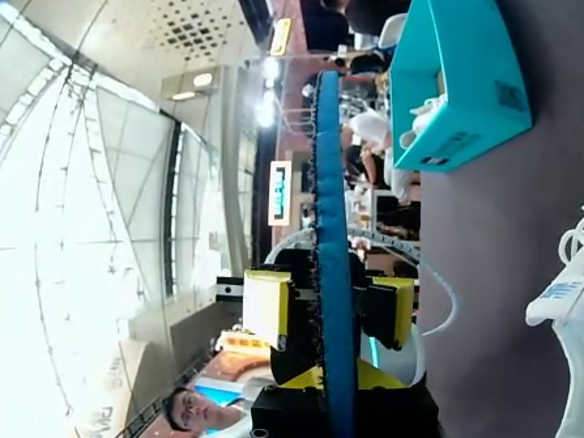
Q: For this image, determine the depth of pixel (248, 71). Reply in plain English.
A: The distance from the camera to pixel (248, 71) is 238.6 inches.
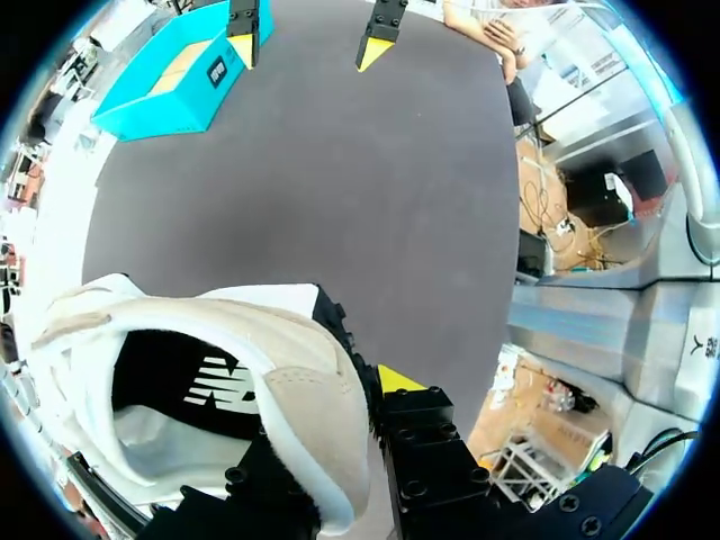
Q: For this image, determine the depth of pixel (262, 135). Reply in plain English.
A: The distance from the camera to pixel (262, 135) is 13.3 inches.
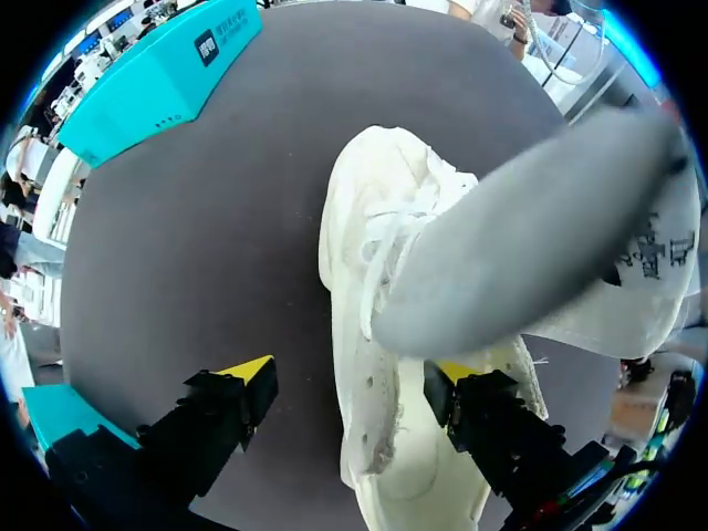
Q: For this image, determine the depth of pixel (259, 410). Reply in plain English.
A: The distance from the camera to pixel (259, 410) is 3.3 inches.
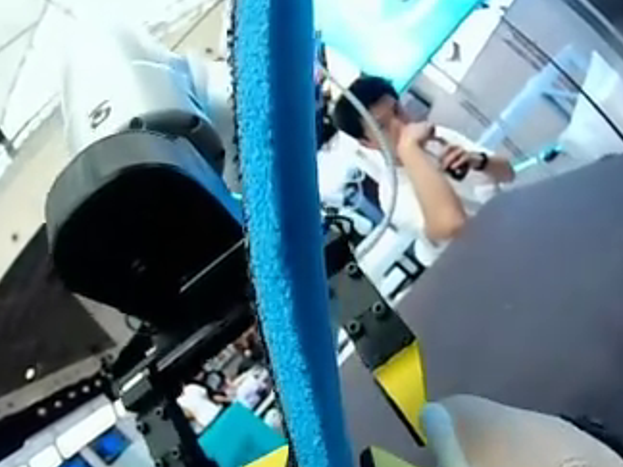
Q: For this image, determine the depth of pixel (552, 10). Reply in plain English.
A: The distance from the camera to pixel (552, 10) is 53.5 inches.
